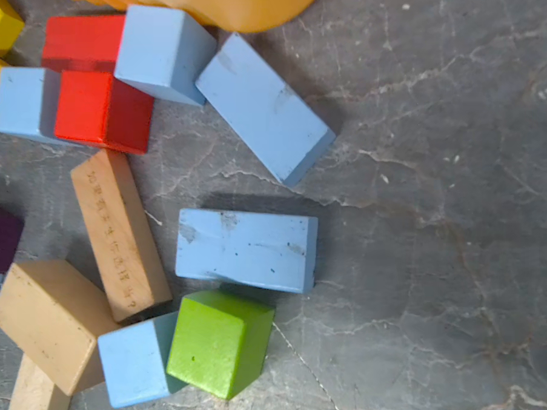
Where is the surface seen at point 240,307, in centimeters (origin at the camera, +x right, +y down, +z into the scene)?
(-1.3, 4.0, 16.7)

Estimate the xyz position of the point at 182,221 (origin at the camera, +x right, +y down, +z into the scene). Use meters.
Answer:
(-0.040, 0.007, 0.183)

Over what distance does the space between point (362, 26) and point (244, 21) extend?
0.050 metres

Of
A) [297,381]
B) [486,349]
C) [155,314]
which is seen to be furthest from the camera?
[155,314]

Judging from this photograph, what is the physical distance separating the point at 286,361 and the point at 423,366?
0.058m

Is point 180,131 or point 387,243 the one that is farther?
point 180,131

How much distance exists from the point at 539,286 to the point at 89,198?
198 mm

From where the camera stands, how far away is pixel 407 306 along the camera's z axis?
0.159 metres

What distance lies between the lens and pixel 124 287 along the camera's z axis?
19.3 cm

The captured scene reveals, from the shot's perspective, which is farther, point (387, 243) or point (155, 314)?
point (155, 314)

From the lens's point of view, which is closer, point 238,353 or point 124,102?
point 238,353

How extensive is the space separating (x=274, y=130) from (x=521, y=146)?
9.5 centimetres

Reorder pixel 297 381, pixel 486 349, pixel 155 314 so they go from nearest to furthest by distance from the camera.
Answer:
pixel 486 349 → pixel 297 381 → pixel 155 314

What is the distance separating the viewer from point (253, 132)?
0.173 meters

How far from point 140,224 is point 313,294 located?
0.296 feet

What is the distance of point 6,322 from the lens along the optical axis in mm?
197

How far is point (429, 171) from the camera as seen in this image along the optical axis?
0.523 ft

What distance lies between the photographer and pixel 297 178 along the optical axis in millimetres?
174

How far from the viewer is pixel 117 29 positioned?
0.660ft

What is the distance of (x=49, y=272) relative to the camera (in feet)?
0.672

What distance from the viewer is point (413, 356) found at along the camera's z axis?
0.514 feet

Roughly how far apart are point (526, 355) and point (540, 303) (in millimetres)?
19

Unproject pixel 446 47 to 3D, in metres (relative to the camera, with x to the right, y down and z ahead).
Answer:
(0.069, -0.058, 0.160)
